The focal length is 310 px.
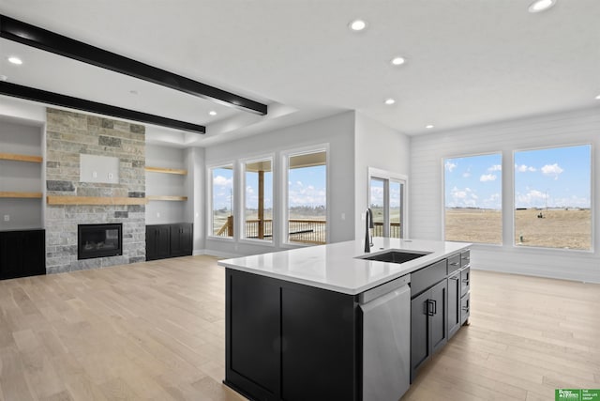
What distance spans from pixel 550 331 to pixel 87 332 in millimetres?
4789

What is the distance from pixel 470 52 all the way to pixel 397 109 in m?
2.01

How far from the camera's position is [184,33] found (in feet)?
10.2

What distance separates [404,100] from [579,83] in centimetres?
226

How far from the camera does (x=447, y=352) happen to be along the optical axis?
277 cm

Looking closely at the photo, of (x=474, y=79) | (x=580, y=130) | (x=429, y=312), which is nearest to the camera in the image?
(x=429, y=312)

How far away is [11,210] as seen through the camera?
6.23 meters

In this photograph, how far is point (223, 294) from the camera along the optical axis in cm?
457

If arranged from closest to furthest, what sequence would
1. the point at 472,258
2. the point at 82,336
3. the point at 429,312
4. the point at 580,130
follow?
the point at 429,312
the point at 82,336
the point at 580,130
the point at 472,258

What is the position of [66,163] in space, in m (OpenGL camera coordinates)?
(-4.71, 0.74, -6.27)

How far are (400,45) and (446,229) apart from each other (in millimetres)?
4817

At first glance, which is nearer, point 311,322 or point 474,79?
point 311,322

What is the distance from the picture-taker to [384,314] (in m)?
1.79

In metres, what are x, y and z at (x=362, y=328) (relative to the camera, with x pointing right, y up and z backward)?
(0.32, -0.66, -1.60)

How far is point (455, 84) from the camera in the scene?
430 cm

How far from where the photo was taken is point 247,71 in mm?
3992

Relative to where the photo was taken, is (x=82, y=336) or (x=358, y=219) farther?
(x=358, y=219)

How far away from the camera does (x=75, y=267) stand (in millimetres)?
6359

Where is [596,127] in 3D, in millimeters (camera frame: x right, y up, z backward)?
(5054, 1245, -5301)

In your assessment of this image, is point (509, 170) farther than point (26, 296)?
Yes

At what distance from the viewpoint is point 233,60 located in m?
3.69

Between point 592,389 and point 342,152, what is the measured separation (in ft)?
14.0

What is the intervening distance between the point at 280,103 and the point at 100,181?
433cm
